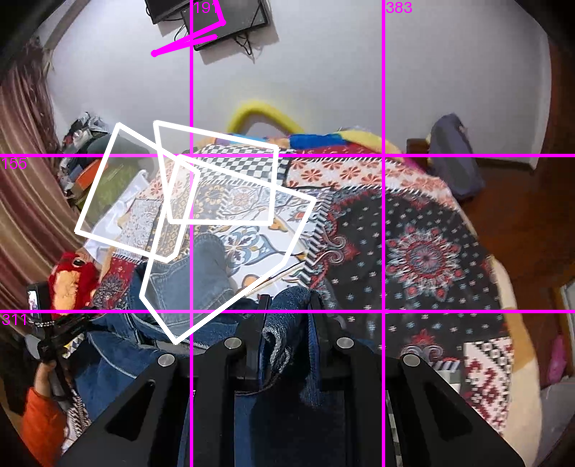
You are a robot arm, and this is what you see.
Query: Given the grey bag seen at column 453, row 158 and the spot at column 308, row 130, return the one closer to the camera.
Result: The grey bag seen at column 453, row 158, I think.
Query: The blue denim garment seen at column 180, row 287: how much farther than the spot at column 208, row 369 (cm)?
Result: Close to 17.6 centimetres.
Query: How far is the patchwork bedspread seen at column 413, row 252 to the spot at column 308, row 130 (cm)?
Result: It's about 115.0 centimetres.
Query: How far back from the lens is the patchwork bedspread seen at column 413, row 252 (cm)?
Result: Roughly 24.3 centimetres from the viewpoint.
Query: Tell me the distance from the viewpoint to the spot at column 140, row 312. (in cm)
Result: It's about 23.8 centimetres away.
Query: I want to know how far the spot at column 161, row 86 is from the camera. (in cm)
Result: 92.9 centimetres.
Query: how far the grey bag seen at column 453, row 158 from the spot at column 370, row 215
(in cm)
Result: It's about 104.9 centimetres.
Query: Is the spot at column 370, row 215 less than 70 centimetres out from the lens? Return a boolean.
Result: true
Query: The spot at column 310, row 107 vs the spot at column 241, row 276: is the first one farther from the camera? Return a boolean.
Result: true
